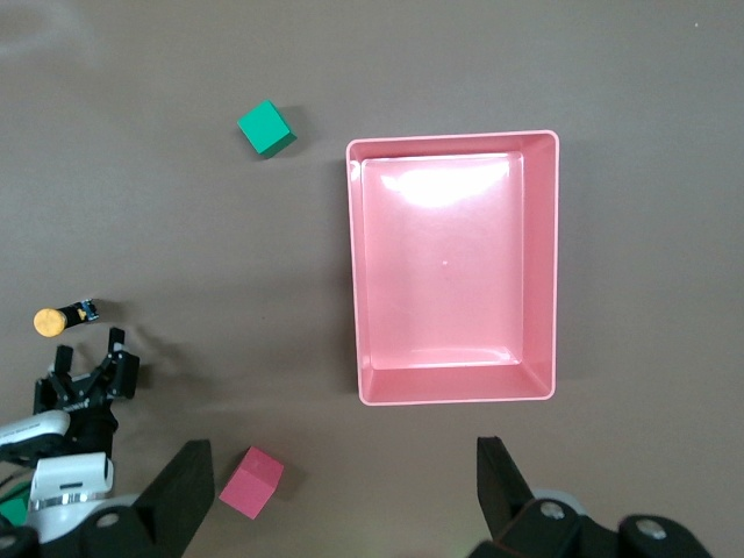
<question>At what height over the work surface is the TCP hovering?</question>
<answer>47.3cm.</answer>
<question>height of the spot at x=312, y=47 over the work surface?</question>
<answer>0.0cm.</answer>
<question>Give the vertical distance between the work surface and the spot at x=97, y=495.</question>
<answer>21.9cm.</answer>
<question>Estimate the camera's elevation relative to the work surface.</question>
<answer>62.4cm.</answer>
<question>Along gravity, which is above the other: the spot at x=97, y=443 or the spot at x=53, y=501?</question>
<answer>The spot at x=53, y=501.</answer>
